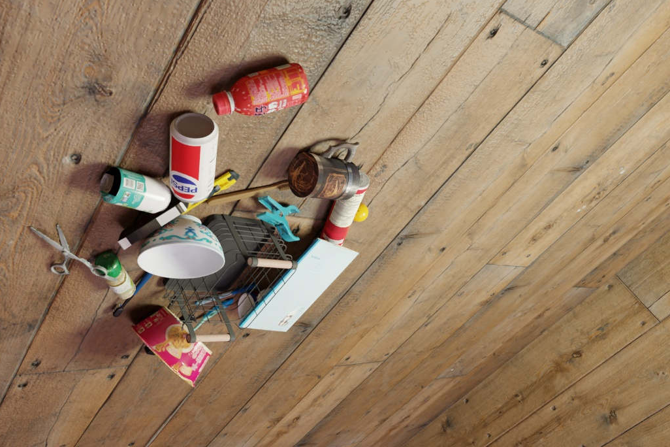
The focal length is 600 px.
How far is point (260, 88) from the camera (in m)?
0.847
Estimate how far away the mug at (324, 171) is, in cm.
107.3
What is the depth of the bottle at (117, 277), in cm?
107.1
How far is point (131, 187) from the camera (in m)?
0.897
